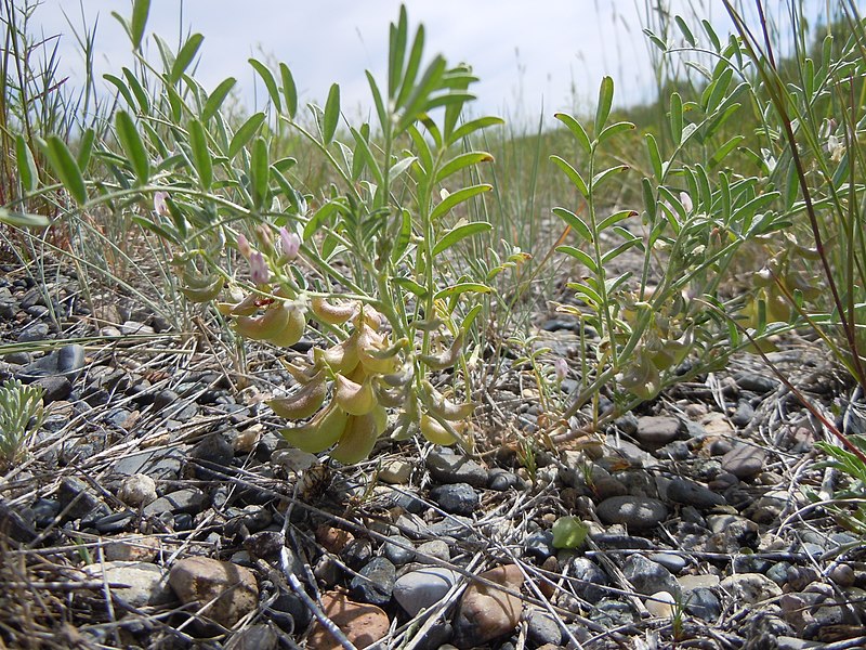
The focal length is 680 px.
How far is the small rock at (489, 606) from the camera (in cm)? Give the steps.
Endpoints: (491, 568), (491, 641)
Real size ≈ 1.8 cm
Apparent size = 641 - 568 = 73 px
Distance from the camera = focal length * real size / apparent size = 680 * 1.8 / 73 = 16.8 cm
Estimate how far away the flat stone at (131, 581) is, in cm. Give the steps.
Endpoints: (81, 570), (165, 574)
Real size ≈ 2.0 cm
Apparent size = sqrt((165 - 81)^2 + (574 - 570)^2) = 84 px
Distance from the camera = focal length * real size / apparent size = 680 * 2.0 / 84 = 16.2 cm
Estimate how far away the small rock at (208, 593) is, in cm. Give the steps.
Endpoints: (171, 589), (259, 589)
Real size ≈ 2.0 cm
Apparent size = 259 - 171 = 88 px
Distance from the camera = focal length * real size / apparent size = 680 * 2.0 / 88 = 15.5 cm
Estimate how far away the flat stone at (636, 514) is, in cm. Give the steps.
Endpoints: (596, 509), (667, 515)
Real size ≈ 2.2 cm
Apparent size = sqrt((667 - 596)^2 + (515 - 509)^2) = 71 px
Distance from the camera = focal length * real size / apparent size = 680 * 2.2 / 71 = 21.1 cm
